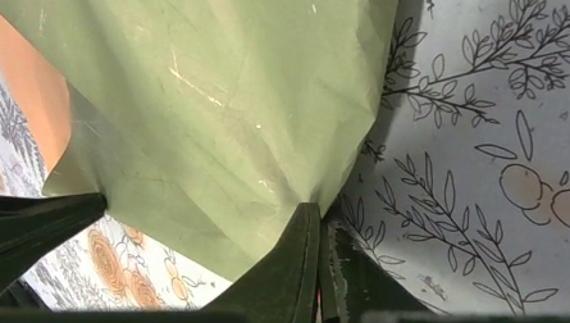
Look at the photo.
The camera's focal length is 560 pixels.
Query: Check whether the point at (245, 153) lies at a greater depth than the point at (384, 186).
Result: yep
Query: Need to know if the point at (144, 263) is further from the camera than the point at (336, 3).
Result: yep
Query: Camera-to-point at (548, 128) range?
Result: 98 mm
Query: Judging by depth only, is the point at (179, 233) nearer to the viewer than the point at (507, 312)?
Result: nope
Query: distance from the point at (245, 153) to the point at (144, 263)?
Result: 132 mm
Query: Any idea how far the point at (548, 128) is from the point at (507, 312)?
Result: 46 mm
